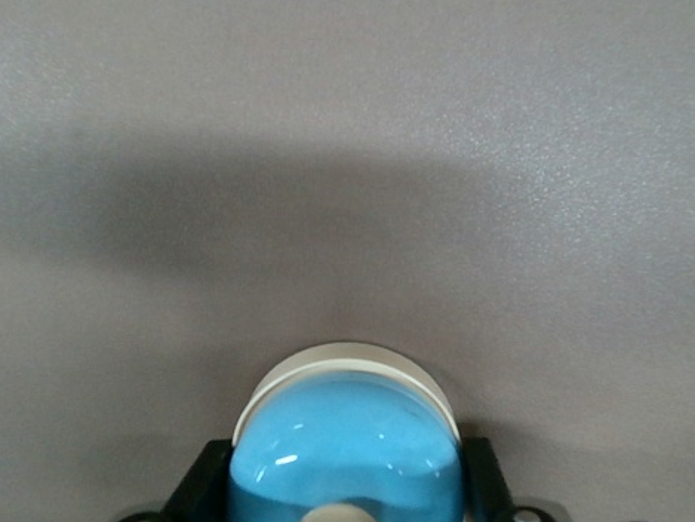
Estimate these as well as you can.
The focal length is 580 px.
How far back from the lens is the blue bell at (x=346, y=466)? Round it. 12 cm.
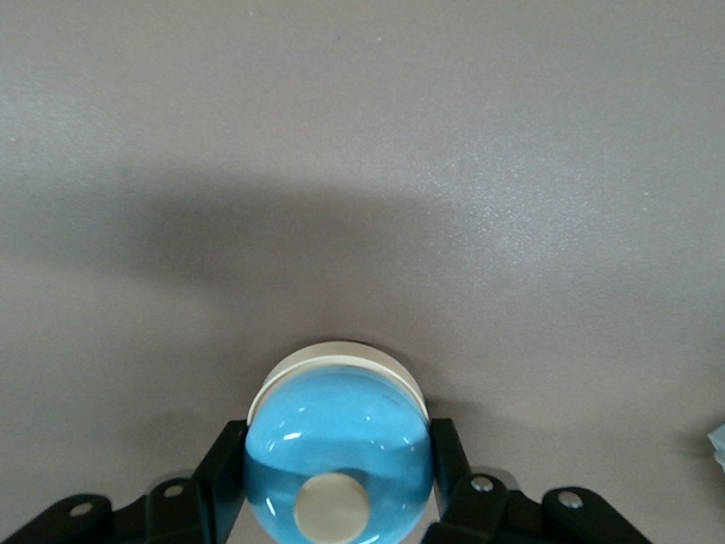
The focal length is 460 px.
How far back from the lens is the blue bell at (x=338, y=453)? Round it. 12 cm.
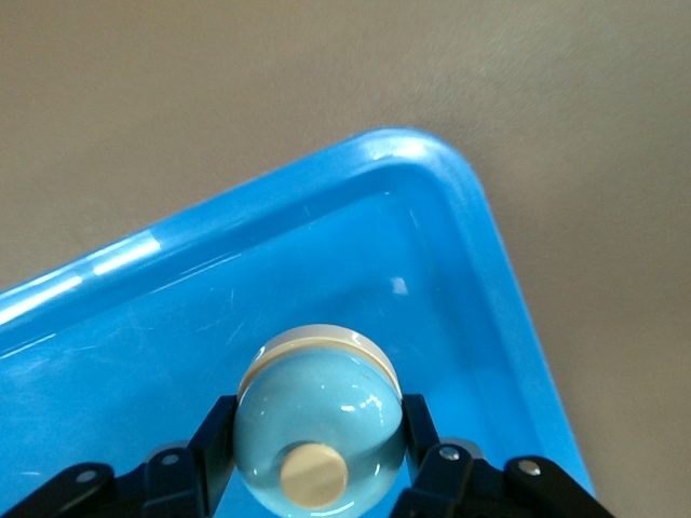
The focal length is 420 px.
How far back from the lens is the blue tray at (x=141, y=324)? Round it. 19 cm.
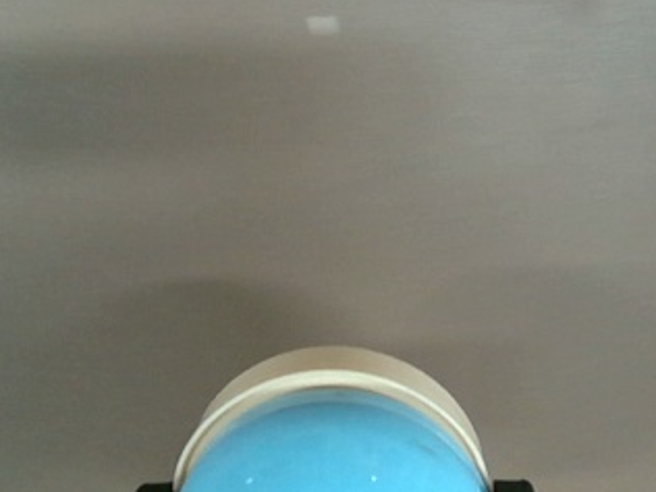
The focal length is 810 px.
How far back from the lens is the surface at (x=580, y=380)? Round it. 24 cm.
